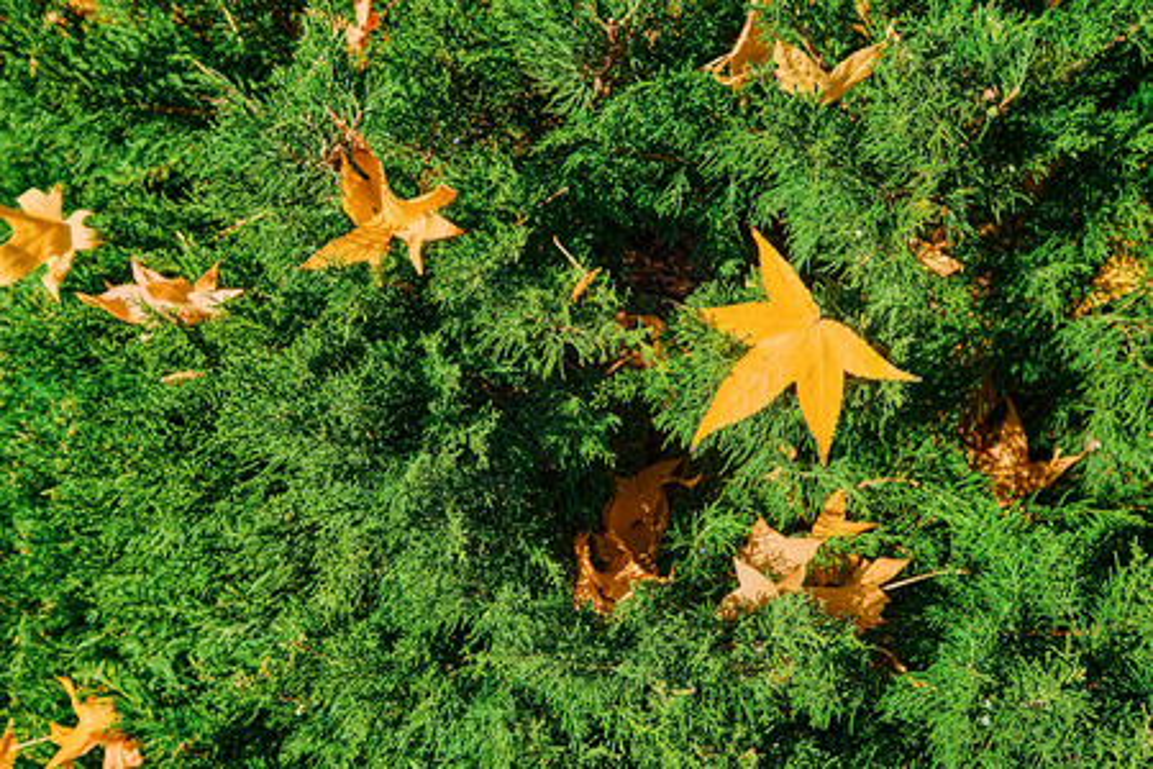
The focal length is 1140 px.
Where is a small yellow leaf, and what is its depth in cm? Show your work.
Pixel: (380, 214)
Edge pixels: (334, 119), (424, 262)
Span in the image = sqrt((424 - 334)^2 + (262 - 119)^2) = 169 px
Physical span ≈ 9.6 cm
Distance from the camera = focal length * physical span / span in the image = 1140 * 9.6 / 169 = 64.8 cm
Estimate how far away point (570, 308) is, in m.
0.672
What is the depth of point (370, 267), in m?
0.674
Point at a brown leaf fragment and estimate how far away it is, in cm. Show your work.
Pixel: (162, 298)
Edge pixels: (80, 298), (242, 293)
Span in the image = sqrt((242 - 80)^2 + (298 - 293)^2) = 162 px
Physical span ≈ 10.5 cm
Distance from the camera = focal length * physical span / span in the image = 1140 * 10.5 / 162 = 73.9 cm
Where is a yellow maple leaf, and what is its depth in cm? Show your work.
Pixel: (790, 355)
Edge pixels: (744, 303), (839, 413)
Span in the image = sqrt((839 - 744)^2 + (413 - 303)^2) = 145 px
Physical span ≈ 7.8 cm
Distance from the camera = focal length * physical span / span in the image = 1140 * 7.8 / 145 = 61.3 cm
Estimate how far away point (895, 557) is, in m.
0.738
